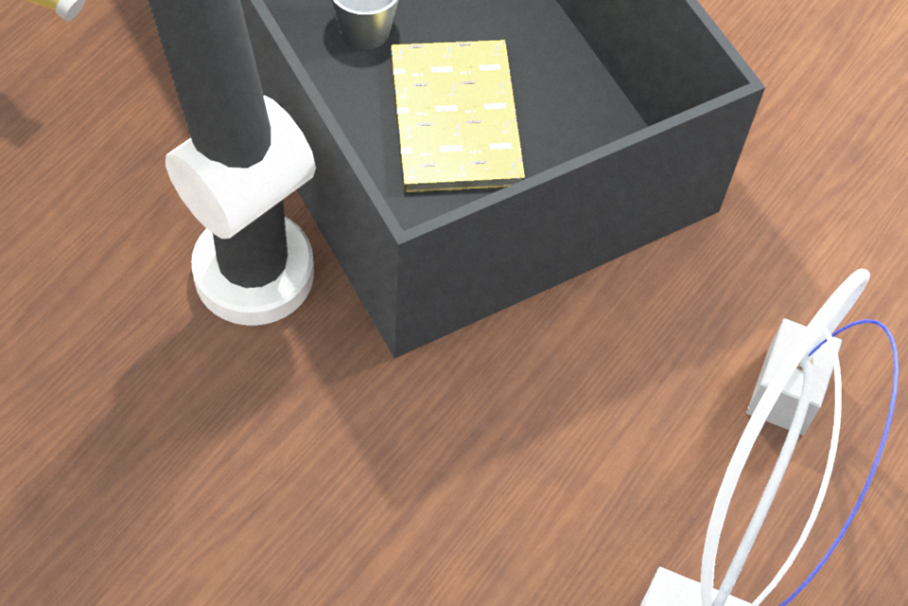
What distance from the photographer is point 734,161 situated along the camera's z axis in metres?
1.556

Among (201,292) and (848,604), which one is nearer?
(848,604)

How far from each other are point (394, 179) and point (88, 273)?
341mm

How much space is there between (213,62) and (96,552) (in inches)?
19.12

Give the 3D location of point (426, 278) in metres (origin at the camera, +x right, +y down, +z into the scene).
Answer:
(-0.026, -0.023, 1.424)

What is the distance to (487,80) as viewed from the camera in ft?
5.551

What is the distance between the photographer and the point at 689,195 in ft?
5.147

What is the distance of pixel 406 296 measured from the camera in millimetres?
1434

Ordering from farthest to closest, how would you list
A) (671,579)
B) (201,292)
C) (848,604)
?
(201,292) → (848,604) → (671,579)

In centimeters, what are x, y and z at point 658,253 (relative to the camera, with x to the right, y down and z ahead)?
(22.0, -5.3, 161.3)

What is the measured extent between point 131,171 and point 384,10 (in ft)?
1.078

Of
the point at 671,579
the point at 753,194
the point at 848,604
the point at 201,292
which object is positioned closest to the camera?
the point at 671,579

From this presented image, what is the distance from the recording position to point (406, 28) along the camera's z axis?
1745 millimetres

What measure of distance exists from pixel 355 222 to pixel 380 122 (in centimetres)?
25.6

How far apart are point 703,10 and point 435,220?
1.212 ft

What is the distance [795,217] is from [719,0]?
31.2cm

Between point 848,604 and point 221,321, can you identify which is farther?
point 221,321

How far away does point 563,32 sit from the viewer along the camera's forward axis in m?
1.754

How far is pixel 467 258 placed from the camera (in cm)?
143.4

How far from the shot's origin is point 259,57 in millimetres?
1537

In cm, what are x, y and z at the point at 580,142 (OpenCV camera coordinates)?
(14.1, -17.9, 167.7)

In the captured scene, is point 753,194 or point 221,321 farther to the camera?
point 753,194

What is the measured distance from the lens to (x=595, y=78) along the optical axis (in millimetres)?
1723
